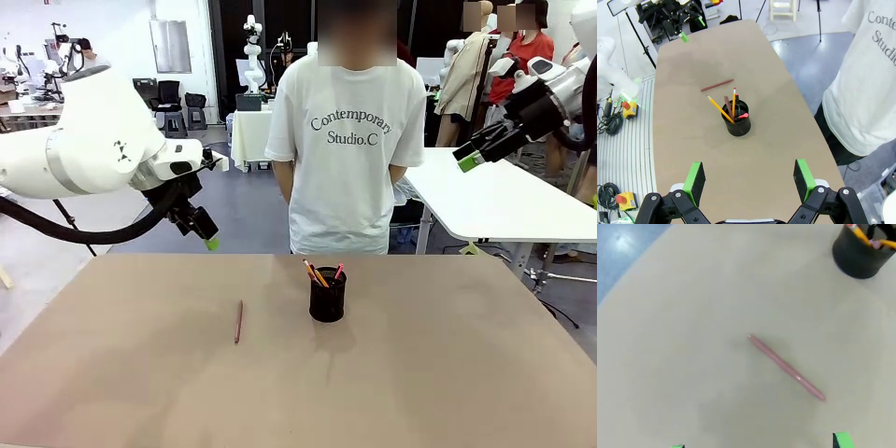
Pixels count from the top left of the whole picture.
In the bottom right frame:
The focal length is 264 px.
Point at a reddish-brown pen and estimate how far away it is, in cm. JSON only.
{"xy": [786, 368], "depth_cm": 36.9}
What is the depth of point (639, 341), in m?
0.38
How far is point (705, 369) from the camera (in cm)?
37.8
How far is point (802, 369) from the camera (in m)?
0.37
